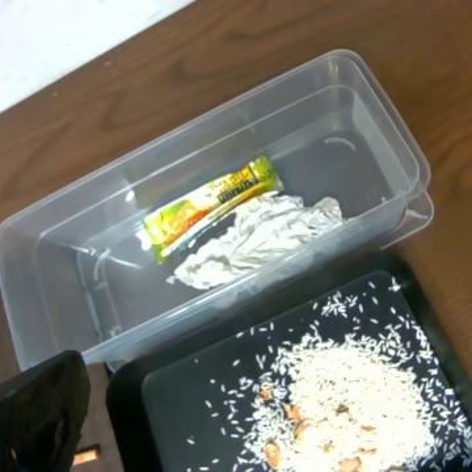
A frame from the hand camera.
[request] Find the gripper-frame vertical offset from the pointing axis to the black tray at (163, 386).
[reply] down 208 millimeters
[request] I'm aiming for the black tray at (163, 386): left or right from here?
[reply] left
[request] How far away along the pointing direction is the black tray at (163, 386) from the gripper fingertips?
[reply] 214 millimeters
